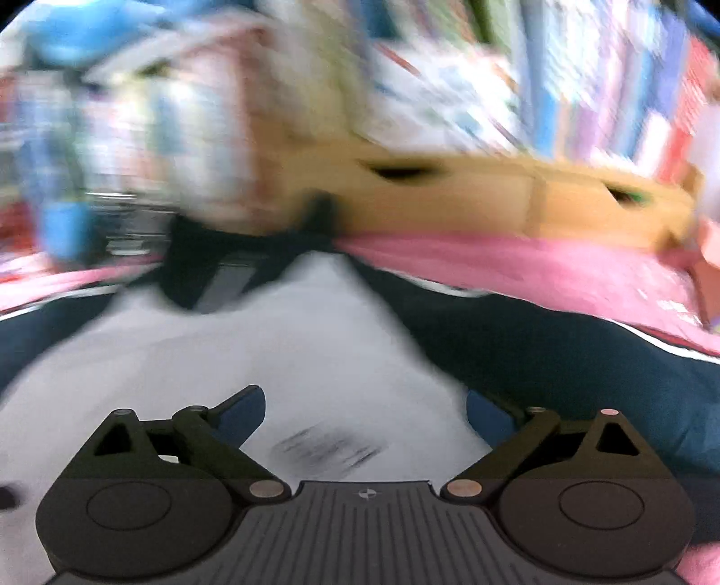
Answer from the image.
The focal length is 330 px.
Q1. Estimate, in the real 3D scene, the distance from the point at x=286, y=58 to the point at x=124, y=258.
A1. 0.254m

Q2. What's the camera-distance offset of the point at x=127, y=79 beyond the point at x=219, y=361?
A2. 0.044m

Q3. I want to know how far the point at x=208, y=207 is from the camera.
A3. 0.303m

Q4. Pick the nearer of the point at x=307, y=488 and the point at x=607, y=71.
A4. the point at x=307, y=488

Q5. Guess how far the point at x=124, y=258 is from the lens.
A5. 0.278m

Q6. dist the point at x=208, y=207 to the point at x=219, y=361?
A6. 0.200m

